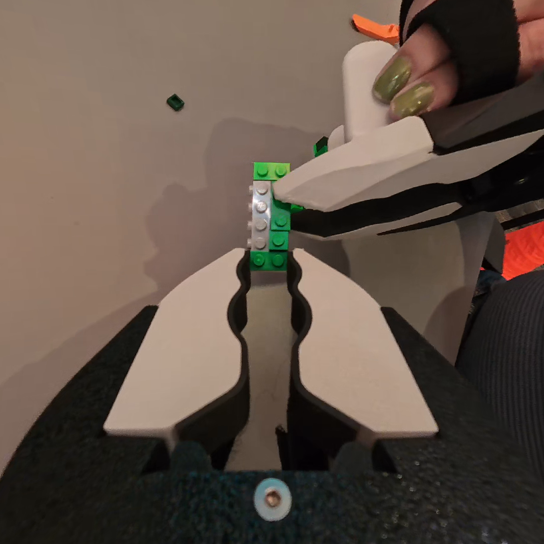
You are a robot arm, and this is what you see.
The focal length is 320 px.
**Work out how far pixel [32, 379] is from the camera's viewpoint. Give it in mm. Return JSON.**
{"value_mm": 133}

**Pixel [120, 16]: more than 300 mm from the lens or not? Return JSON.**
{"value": false}

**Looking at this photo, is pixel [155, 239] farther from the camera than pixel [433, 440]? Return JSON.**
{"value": true}

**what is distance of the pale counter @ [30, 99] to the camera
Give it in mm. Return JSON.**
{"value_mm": 161}

